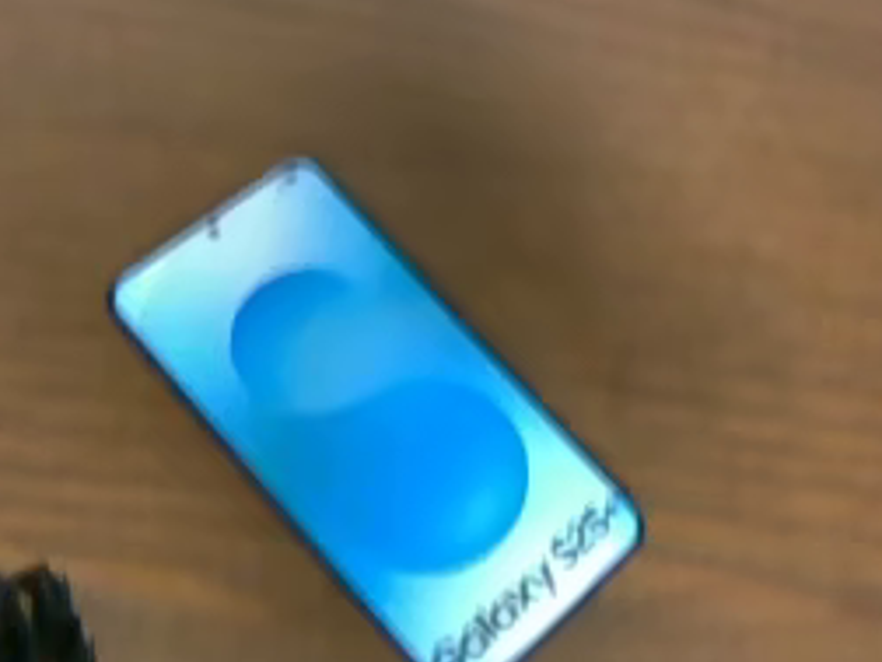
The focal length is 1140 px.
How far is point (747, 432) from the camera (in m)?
0.35
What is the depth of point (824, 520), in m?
0.35
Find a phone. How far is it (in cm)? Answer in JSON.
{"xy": [470, 523], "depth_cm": 31.9}
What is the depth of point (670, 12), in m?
0.42
